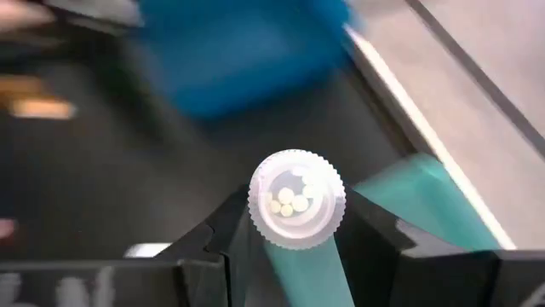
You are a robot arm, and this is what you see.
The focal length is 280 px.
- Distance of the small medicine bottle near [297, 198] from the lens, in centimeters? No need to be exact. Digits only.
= 9
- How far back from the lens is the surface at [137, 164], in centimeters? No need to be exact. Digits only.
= 35
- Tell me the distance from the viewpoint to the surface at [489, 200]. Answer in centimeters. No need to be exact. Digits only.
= 113
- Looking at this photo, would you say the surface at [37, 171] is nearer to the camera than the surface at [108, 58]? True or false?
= true
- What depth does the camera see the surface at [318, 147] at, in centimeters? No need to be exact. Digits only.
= 36
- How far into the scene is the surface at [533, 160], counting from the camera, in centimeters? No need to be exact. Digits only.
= 120
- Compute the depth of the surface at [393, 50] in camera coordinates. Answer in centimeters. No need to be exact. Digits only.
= 146
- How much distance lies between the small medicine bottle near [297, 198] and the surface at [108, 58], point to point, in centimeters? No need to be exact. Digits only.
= 45
